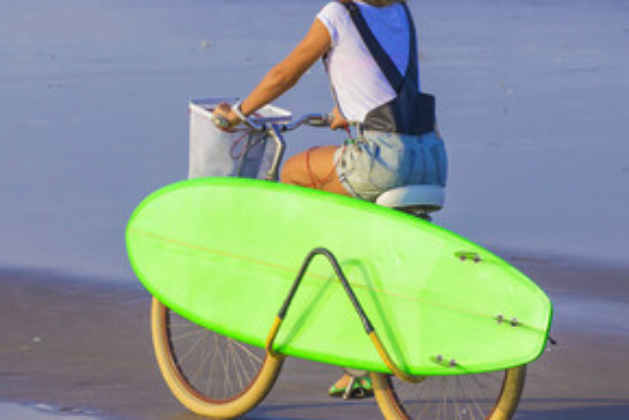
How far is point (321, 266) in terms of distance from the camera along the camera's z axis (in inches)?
475

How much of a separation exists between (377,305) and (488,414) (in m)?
0.52

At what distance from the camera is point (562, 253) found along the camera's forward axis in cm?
1677

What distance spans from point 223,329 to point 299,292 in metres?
0.51

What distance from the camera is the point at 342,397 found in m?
12.3

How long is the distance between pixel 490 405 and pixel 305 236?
33.9 inches

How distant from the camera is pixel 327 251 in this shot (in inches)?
471

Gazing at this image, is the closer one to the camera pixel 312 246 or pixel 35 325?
pixel 312 246

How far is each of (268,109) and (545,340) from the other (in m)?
2.18

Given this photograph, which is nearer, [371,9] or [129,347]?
[371,9]

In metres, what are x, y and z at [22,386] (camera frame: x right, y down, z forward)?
(-1.01, 0.61, 12.86)

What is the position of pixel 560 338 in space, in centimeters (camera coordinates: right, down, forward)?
(93, 49, 1408)

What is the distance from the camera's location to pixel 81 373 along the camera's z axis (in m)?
13.3

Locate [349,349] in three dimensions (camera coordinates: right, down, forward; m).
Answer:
(0.11, 0.45, 11.92)

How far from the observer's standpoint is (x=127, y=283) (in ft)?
51.6

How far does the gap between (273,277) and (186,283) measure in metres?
0.62

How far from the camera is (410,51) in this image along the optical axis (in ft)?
38.9

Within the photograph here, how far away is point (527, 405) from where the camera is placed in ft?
41.3

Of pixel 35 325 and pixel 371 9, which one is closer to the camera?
pixel 371 9

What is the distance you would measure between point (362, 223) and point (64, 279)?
423cm

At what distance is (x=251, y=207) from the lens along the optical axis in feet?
41.1
